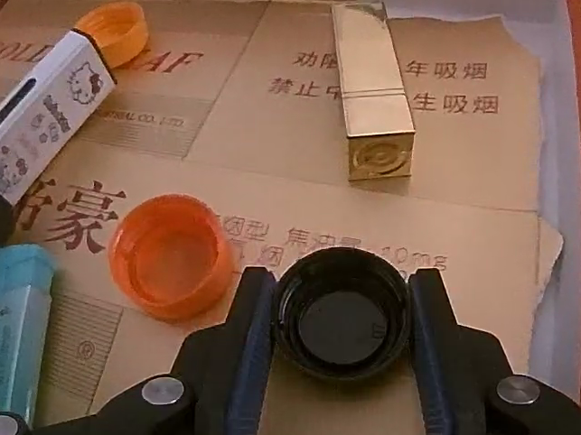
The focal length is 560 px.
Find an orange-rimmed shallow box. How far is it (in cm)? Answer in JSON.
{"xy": [248, 146], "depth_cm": 16.3}
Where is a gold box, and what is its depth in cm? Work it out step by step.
Position in the image: (373, 94)
Edge pixels: (340, 93), (403, 87)
Span in pixels = √((403 − 340)² + (93 − 87)²) = 63 px
Physical span ≈ 1.7 cm
Depth = focal length × physical span / span in pixels = 560 × 1.7 / 63 = 15.1 cm
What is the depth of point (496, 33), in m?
0.186
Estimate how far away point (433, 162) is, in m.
0.154
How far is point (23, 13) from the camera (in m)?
0.228
